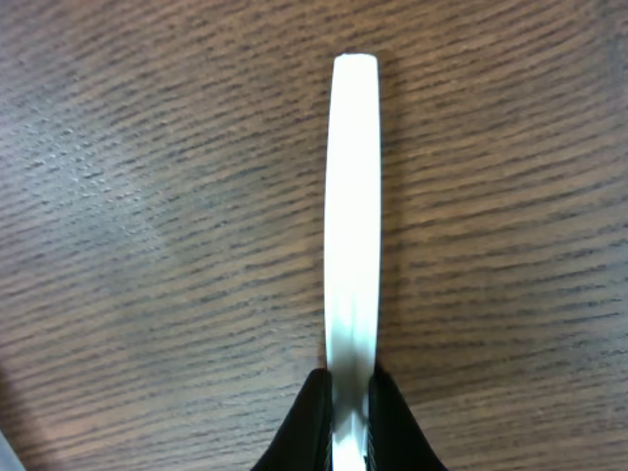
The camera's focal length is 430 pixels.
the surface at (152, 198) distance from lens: 9.3cm
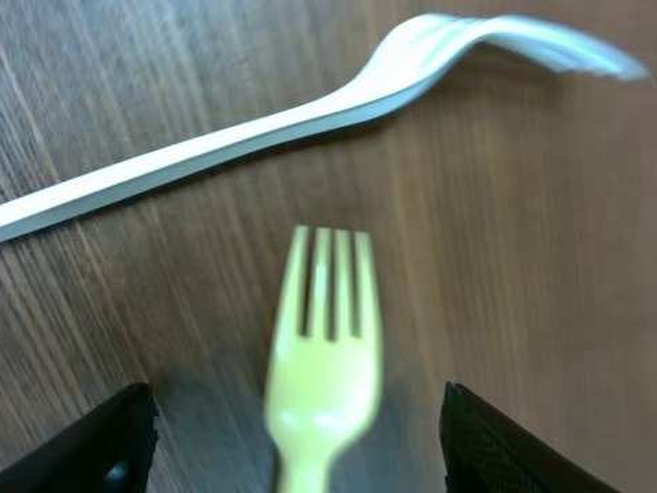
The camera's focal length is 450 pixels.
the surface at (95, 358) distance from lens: 9.4cm
